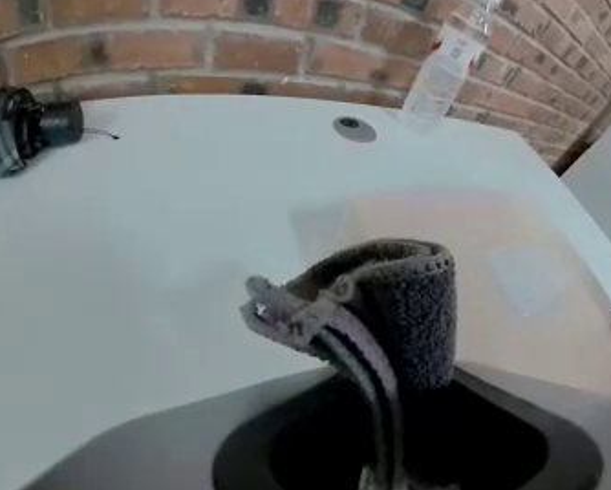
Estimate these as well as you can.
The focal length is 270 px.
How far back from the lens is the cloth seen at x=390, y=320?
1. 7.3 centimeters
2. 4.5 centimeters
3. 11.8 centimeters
1
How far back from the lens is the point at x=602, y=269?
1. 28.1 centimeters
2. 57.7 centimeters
1
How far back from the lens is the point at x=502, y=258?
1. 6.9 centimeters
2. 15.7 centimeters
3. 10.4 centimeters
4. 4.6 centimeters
2
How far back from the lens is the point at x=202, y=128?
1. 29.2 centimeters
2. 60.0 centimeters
1
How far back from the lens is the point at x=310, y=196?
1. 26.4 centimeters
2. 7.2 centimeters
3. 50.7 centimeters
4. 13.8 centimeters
1
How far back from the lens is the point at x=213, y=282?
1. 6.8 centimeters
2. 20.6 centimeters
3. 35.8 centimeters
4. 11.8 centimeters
2
